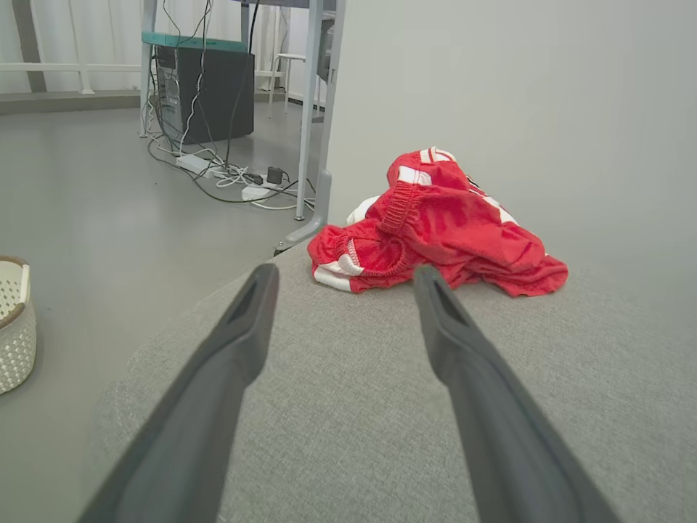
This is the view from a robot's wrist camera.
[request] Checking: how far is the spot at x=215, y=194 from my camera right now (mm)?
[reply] roughly 1450 millimetres
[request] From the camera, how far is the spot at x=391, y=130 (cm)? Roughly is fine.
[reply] roughly 87 centimetres
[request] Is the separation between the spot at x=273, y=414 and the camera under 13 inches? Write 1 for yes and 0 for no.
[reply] 1
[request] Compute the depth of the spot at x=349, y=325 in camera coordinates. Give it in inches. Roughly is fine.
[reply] roughly 12 inches
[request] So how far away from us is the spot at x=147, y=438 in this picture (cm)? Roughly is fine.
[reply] roughly 6 centimetres
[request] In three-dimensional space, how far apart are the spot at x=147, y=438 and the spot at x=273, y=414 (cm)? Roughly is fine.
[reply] roughly 18 centimetres
